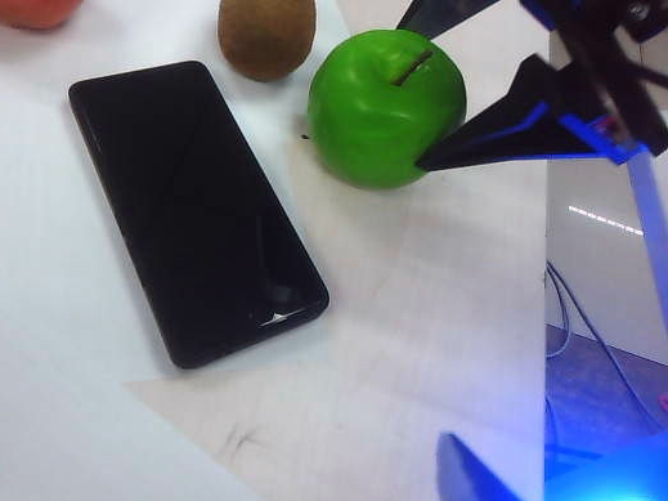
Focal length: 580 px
Forward gap along the gripper's axis between gripper tips and the kiwi?
roughly 27cm
To center the gripper's aim on the kiwi, which vertical direction in the camera picture?
up
